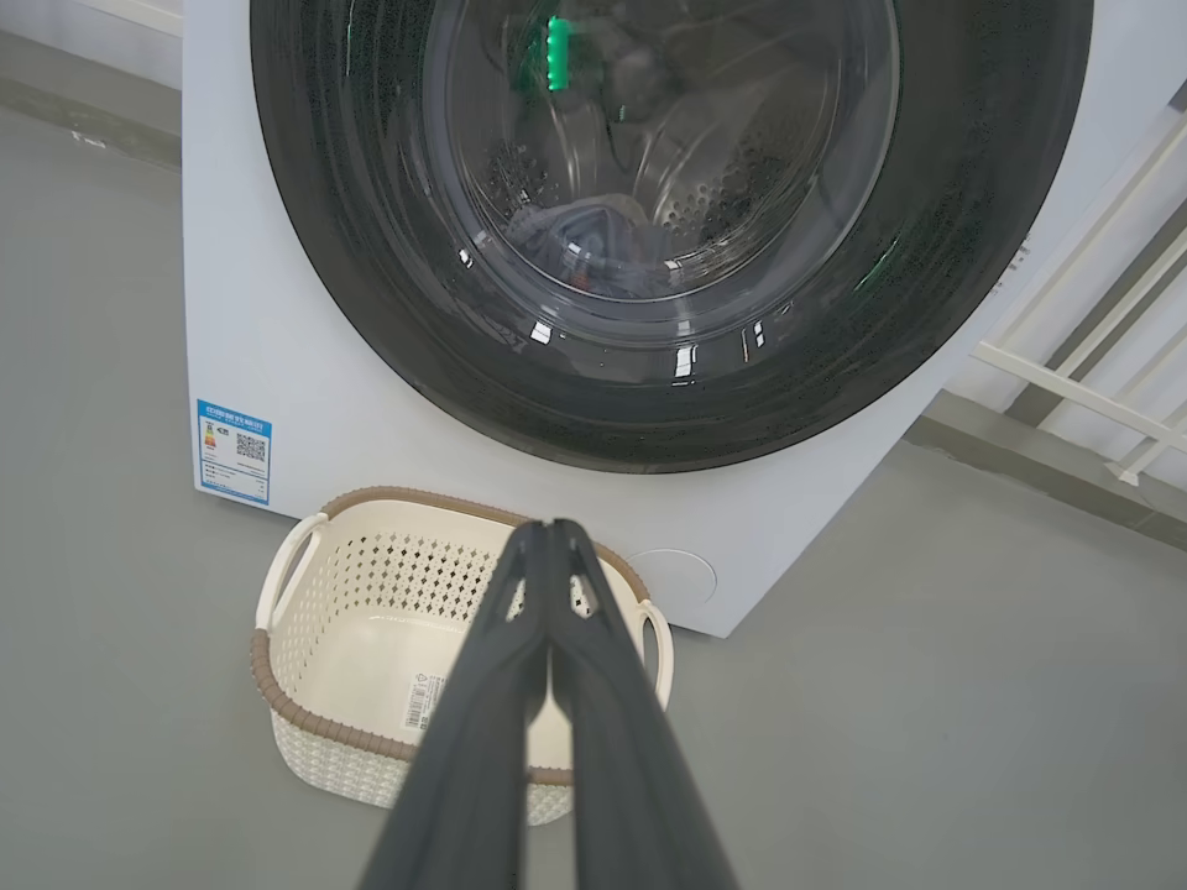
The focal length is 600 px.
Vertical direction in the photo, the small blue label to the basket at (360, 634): down.
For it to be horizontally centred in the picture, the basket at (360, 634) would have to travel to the right.
